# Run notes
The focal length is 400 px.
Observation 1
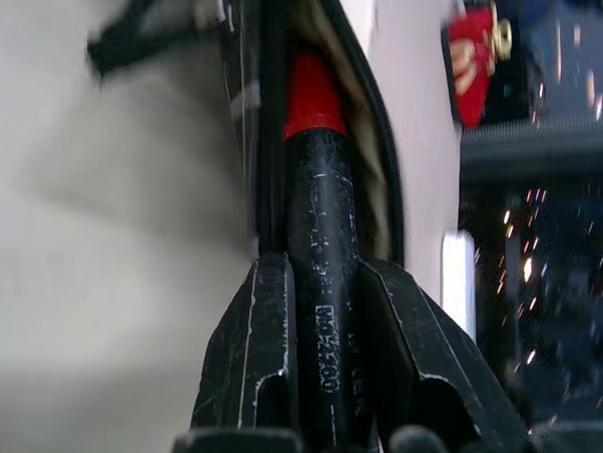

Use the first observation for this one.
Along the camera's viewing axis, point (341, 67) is 11 cm out.
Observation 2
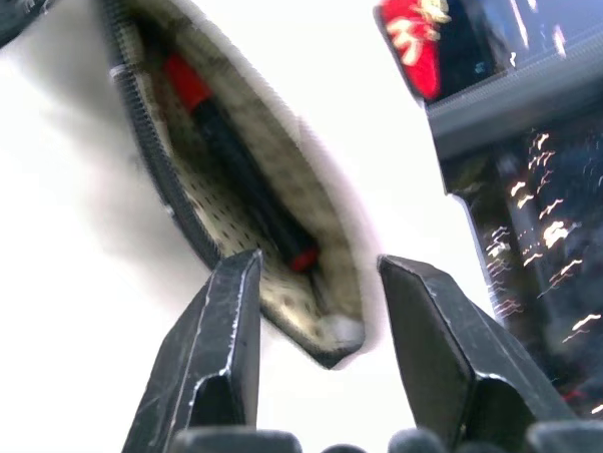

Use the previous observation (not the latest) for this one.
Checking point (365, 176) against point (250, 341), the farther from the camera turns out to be point (365, 176).
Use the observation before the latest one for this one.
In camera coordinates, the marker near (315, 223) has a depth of 9 cm.
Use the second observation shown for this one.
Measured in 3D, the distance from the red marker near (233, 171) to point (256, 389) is 14 cm.
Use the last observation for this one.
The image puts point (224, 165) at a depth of 19 cm.
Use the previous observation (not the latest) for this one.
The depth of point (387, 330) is 7 cm.
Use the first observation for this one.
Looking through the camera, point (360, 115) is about 11 cm away.
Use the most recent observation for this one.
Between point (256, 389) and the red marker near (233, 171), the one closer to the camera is point (256, 389).
